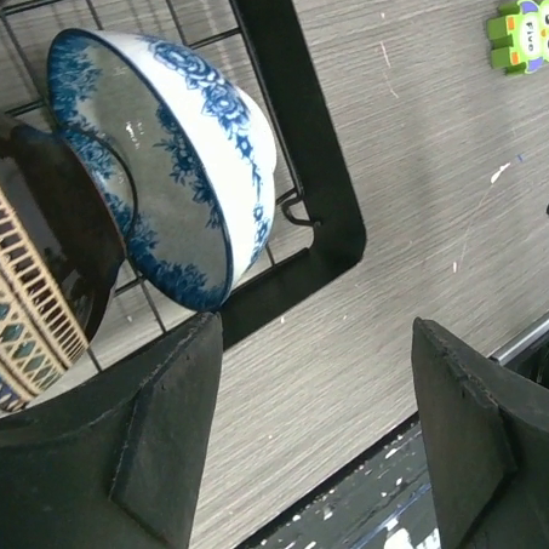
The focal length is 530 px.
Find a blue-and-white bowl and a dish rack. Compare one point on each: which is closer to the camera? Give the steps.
Blue-and-white bowl: pixel (161, 81), depth ≈ 16.2 cm
Dish rack: pixel (222, 10), depth ≈ 28.5 cm
Comparison: 16.2 < 28.5
Closer: blue-and-white bowl
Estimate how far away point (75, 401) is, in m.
0.082
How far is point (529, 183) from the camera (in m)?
0.458
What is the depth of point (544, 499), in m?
0.060
